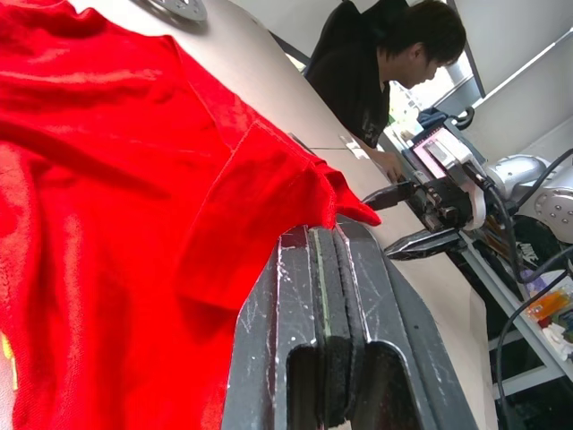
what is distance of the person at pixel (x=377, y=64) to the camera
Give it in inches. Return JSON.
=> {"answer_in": 41.2}
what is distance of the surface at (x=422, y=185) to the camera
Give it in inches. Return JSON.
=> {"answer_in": 14.8}
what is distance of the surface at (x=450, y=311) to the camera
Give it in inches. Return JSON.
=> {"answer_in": 18.8}
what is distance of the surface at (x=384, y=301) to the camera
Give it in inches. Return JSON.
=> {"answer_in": 2.5}
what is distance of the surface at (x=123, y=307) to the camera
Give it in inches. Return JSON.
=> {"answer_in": 6.2}
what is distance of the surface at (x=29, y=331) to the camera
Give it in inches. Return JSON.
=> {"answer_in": 4.9}
